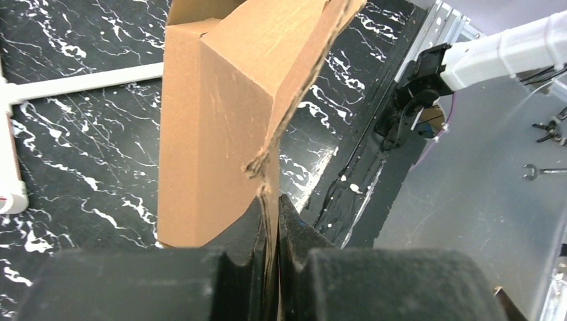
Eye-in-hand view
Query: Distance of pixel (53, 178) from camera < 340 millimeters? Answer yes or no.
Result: no
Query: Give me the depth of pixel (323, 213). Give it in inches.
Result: 22.1 inches
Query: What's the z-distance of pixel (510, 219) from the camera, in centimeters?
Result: 62.5 centimeters
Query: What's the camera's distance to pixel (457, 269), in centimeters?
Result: 3.2 centimeters
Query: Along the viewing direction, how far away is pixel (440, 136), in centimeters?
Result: 63.4 centimeters
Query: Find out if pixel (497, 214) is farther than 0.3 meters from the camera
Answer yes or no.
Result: yes
